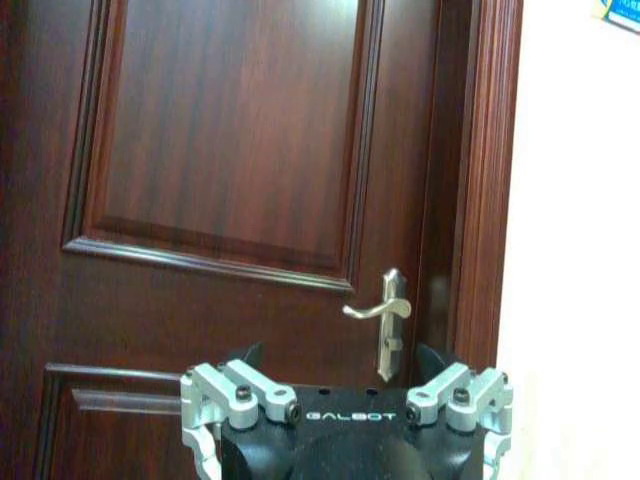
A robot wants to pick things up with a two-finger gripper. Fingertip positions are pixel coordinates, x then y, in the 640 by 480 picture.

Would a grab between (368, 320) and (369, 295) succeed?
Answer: Yes

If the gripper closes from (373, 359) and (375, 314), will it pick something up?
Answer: No

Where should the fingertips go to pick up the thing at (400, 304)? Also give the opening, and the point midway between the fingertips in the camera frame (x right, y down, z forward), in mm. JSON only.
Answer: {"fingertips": [[370, 293], [370, 321]], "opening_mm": 34, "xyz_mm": [73, 79, 529]}

